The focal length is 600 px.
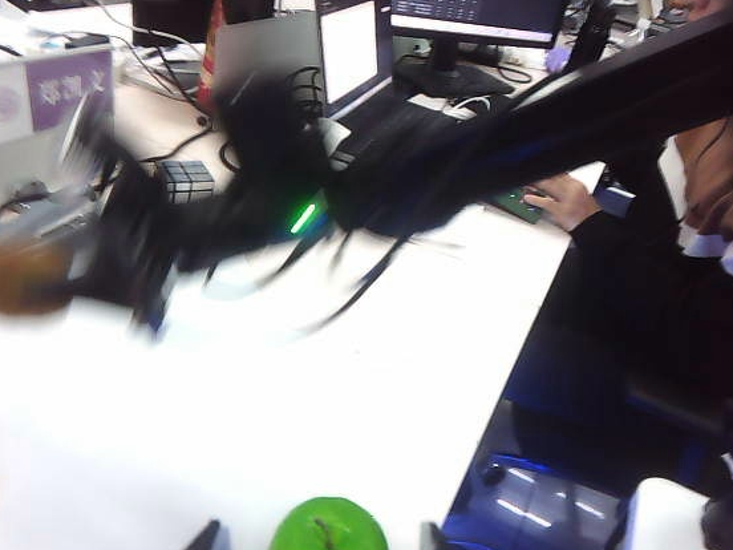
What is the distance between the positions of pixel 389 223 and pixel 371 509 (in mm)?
244

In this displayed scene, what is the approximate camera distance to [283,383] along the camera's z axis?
57.8 centimetres

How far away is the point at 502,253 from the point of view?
877mm

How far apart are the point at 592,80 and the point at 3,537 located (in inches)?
18.66

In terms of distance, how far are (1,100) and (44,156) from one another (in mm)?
92

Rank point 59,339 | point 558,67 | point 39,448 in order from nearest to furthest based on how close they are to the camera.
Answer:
point 39,448 < point 59,339 < point 558,67

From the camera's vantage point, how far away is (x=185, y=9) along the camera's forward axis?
1.089 meters

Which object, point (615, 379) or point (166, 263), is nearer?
point (166, 263)

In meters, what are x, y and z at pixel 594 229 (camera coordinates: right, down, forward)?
(0.366, -0.074, 0.963)

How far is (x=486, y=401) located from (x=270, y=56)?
0.753m

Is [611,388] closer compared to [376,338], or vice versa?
[376,338]

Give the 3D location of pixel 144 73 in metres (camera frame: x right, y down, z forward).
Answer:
(-0.414, -0.374, 1.150)

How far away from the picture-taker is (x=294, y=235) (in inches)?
15.73

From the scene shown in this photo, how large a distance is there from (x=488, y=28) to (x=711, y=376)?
97.2 cm

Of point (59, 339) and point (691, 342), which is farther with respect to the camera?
point (691, 342)

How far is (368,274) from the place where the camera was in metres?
0.735

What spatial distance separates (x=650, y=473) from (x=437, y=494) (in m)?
0.655

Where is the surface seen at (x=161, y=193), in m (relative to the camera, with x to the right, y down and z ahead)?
(-0.136, -0.054, 0.408)

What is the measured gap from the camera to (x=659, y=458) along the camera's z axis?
38.69 inches

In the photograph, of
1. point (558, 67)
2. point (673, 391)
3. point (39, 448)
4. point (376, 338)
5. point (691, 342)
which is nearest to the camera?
point (39, 448)

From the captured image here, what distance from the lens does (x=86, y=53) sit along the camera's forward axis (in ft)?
2.379

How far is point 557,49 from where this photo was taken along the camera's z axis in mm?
1995

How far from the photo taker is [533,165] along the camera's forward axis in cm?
35.4
